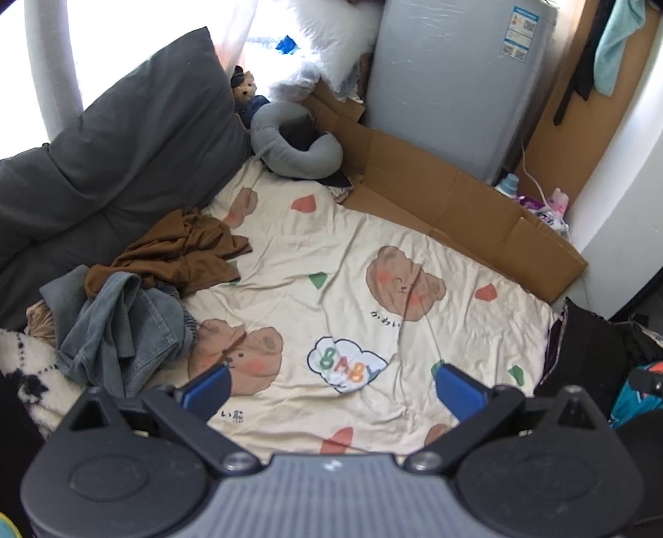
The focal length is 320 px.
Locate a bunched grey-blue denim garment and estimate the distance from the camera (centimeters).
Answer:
(121,329), 46.7 centimeters

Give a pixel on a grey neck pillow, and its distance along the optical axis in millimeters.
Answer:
(291, 152), 848 millimeters

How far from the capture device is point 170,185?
71.4cm

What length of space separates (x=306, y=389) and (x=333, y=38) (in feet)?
2.950

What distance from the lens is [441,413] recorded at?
575 millimetres

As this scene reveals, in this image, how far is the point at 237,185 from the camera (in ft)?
2.834

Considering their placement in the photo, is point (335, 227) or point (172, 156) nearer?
point (172, 156)

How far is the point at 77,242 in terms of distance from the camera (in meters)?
0.538

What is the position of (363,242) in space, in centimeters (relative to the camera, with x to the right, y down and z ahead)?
(8.6, -7.2, 85.9)

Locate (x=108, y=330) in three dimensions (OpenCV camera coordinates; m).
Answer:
(-0.386, 0.101, 0.441)

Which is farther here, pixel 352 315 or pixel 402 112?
pixel 402 112

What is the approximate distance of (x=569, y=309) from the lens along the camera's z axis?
0.659 m

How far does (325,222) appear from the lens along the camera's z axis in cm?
87.4

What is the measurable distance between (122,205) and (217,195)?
0.292 metres

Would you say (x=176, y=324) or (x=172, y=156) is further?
(x=172, y=156)

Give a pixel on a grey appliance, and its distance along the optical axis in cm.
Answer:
[447, 76], 70.2 cm

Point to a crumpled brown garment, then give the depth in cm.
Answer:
[181, 256], 69.3 cm

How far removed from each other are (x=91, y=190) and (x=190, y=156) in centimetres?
27.7

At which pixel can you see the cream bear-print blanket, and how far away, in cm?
[336, 282], 76.9 cm

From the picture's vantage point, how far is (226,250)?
29.44 inches

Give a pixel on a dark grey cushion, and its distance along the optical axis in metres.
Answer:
(99, 161), 0.525 metres

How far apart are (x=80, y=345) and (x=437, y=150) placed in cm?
100.7

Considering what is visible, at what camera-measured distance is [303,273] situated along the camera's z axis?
77.0cm
